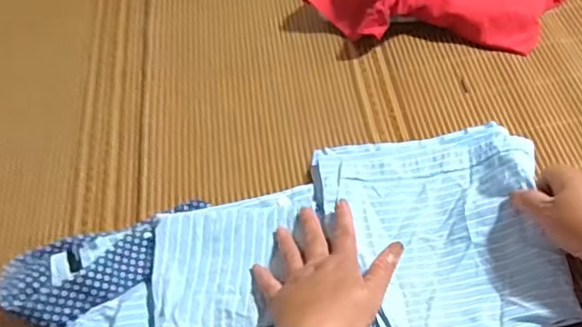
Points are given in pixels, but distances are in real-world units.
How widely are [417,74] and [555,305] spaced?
1.186 feet

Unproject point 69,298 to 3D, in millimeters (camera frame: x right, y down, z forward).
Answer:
(-184, 121, 540)

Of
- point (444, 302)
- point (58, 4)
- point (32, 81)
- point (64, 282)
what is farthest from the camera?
point (58, 4)

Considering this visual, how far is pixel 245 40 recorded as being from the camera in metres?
0.813

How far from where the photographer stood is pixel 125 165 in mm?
700

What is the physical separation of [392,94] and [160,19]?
35.6cm

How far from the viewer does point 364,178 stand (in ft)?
1.958

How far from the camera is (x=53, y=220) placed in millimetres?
661

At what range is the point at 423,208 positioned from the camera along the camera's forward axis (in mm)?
554

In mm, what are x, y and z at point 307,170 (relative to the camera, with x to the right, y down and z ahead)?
(22, 9, 640)

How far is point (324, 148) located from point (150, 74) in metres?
0.268

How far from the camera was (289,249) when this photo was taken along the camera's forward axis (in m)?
0.550

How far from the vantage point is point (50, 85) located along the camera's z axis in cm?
79.8

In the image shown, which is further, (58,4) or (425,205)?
(58,4)

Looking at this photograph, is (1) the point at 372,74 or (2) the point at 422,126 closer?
(2) the point at 422,126

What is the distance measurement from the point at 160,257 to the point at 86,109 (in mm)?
269

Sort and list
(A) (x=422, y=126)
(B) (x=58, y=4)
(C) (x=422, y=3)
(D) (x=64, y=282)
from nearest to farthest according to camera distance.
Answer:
(D) (x=64, y=282) → (A) (x=422, y=126) → (C) (x=422, y=3) → (B) (x=58, y=4)

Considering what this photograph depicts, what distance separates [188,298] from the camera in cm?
54.1

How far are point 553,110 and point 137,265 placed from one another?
47.7 cm

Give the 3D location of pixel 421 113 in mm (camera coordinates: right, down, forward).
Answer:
(155, -59, 661)

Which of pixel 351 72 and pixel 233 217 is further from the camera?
pixel 351 72

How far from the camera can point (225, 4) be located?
870 millimetres

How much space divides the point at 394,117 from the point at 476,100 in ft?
0.327
